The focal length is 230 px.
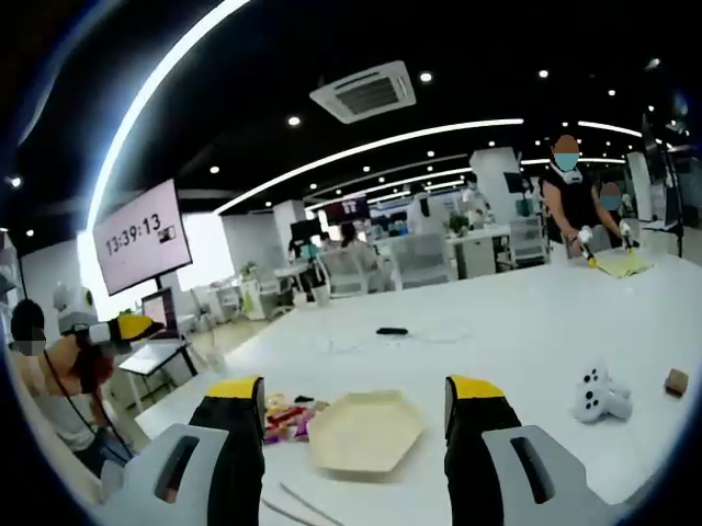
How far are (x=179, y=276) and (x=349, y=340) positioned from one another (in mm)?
4906

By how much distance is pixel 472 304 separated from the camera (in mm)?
802

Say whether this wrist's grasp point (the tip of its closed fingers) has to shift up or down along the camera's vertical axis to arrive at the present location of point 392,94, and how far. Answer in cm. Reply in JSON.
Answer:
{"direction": "up", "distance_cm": 192.4}

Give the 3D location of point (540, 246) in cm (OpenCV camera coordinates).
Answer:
(231.6, -32.4, 222.0)

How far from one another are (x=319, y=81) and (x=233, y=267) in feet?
15.618

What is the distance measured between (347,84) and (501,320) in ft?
7.269

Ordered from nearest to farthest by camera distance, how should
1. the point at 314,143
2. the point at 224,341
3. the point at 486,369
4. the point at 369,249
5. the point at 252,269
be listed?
the point at 486,369 → the point at 369,249 → the point at 224,341 → the point at 314,143 → the point at 252,269

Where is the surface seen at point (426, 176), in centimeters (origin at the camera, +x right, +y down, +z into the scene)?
(164.7, -220.2, 490.1)

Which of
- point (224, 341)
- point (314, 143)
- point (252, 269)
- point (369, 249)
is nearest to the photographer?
point (369, 249)

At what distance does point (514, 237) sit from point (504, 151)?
338.2 centimetres

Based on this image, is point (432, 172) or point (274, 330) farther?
point (432, 172)

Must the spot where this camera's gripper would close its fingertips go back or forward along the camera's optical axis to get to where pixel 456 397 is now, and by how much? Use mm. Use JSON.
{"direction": "back", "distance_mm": 45}

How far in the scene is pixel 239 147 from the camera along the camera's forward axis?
2827 millimetres

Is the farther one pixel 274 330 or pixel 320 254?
pixel 320 254

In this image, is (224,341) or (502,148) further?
(502,148)

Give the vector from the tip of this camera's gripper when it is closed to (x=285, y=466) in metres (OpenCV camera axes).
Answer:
(-0.134, 0.290, 0.163)

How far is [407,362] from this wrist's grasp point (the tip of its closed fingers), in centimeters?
49.0

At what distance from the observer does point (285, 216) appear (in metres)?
5.503

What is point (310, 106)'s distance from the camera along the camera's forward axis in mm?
2355

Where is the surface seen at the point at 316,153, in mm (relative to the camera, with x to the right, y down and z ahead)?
(-718, -2202, 3903)

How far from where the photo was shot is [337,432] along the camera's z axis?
1.199 ft

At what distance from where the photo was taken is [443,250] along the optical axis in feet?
5.691

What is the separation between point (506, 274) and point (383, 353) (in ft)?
2.653

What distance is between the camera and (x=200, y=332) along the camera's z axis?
3804 millimetres

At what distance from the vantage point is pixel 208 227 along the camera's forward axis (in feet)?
15.692

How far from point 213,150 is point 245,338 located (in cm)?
291.5

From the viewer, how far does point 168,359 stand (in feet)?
2.078
